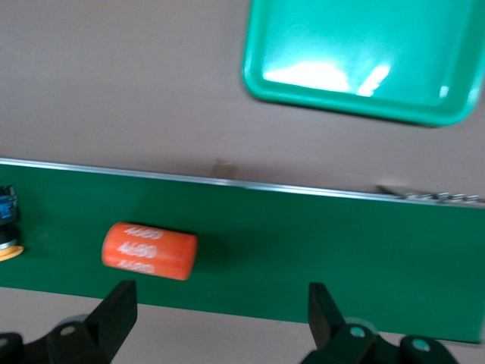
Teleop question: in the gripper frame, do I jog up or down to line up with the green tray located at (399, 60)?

Up

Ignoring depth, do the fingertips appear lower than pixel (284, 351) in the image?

No

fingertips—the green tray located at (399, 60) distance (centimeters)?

About 31.5 cm

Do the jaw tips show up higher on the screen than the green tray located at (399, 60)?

No

